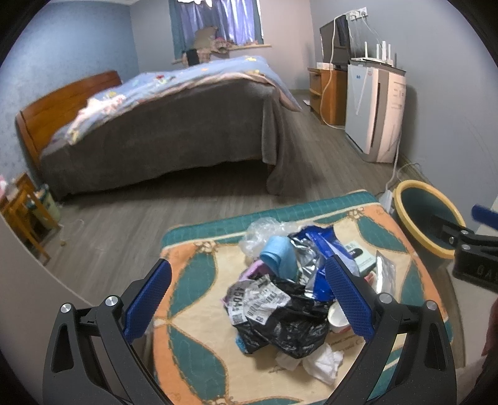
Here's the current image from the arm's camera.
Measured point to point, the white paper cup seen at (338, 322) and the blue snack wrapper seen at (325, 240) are 133 millimetres apart.
